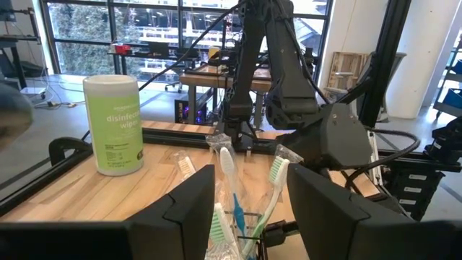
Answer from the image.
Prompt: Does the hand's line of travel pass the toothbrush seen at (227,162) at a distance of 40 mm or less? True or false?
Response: false

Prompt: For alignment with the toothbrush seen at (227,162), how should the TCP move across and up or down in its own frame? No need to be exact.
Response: You'd move 17 mm left and 62 mm down.

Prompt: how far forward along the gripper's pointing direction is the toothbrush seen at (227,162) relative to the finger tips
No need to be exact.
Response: Looks like 131 mm.

